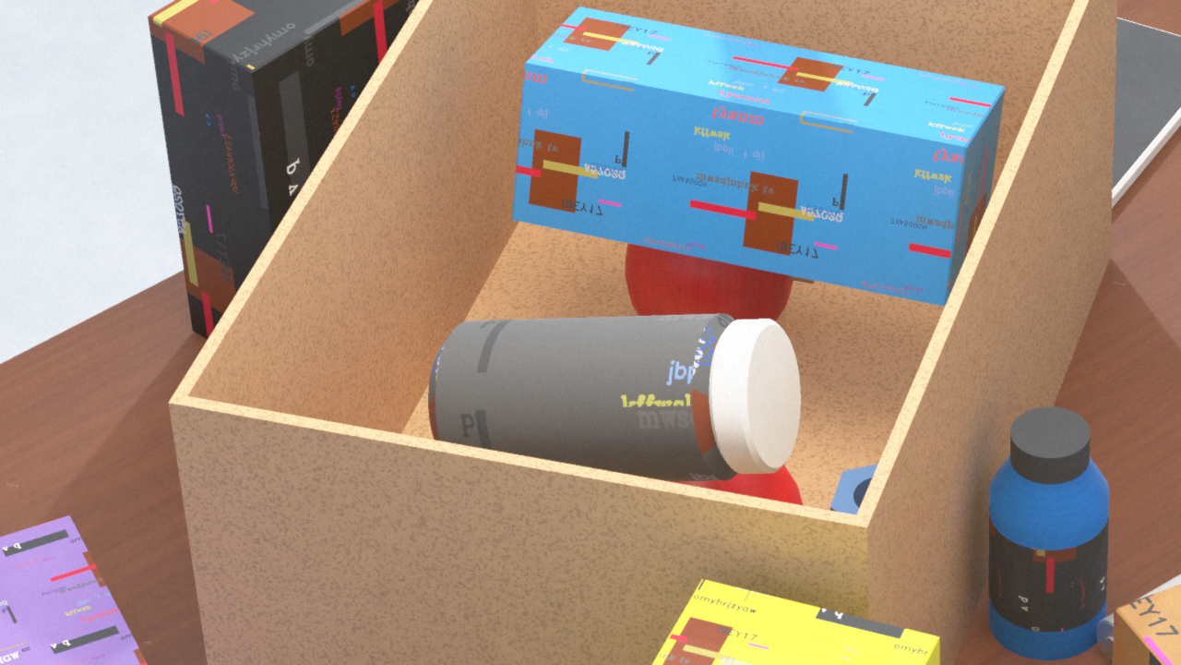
### Guess how far the box at (756, 153) is from the lens.
A: 2 feet
B: 6 feet
C: 4 feet
D: 9 feet
B: 6 feet

### Where along the depth axis is the jar at (623, 393), counting from the camera?
A: 5 feet
B: 2 feet
C: 3 feet
A: 5 feet

### How far into the scene is the bottle at (1048, 538), counting from the camera?
A: 10 feet
B: 5 feet
C: 17 feet
B: 5 feet

